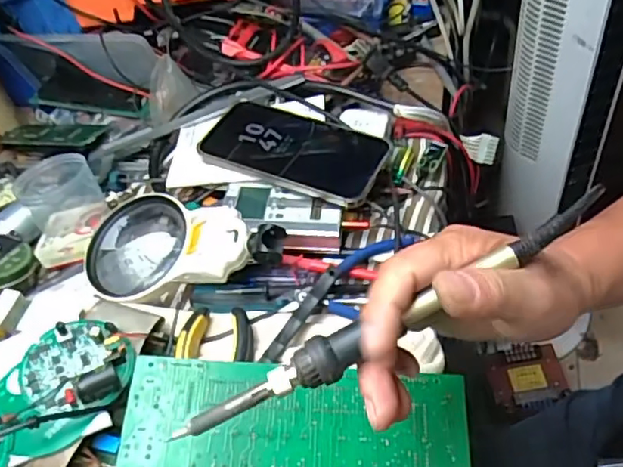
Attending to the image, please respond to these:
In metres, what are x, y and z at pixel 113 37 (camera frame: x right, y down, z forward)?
(-0.181, -0.179, 0.569)

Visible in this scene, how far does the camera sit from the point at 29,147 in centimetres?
62.5

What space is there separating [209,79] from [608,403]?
1.709ft

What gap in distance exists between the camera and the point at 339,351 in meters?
0.274

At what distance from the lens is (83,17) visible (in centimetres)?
58.6

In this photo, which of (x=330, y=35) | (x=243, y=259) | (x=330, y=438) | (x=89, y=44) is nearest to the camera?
(x=330, y=438)

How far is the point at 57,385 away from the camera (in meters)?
0.407

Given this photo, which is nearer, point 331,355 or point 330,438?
point 331,355

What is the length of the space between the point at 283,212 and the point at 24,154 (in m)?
0.308

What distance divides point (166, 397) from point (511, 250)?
0.756 feet

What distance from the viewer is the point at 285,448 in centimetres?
37.4

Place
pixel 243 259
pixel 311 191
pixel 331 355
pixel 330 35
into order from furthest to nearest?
pixel 330 35
pixel 311 191
pixel 243 259
pixel 331 355

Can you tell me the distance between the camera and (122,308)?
45.4 cm

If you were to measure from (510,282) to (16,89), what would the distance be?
0.609 metres

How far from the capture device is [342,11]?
633 mm

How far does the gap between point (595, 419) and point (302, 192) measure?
32.5 centimetres

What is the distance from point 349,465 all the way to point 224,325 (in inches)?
5.91

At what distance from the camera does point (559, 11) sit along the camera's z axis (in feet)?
2.270

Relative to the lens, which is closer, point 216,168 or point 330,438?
point 330,438

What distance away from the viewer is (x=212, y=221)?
0.469 metres

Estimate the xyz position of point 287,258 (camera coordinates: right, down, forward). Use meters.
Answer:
(-0.018, 0.021, 0.492)

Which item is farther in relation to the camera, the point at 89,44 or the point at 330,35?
the point at 330,35

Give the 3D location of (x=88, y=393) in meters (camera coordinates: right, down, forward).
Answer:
(-0.143, 0.104, 0.394)
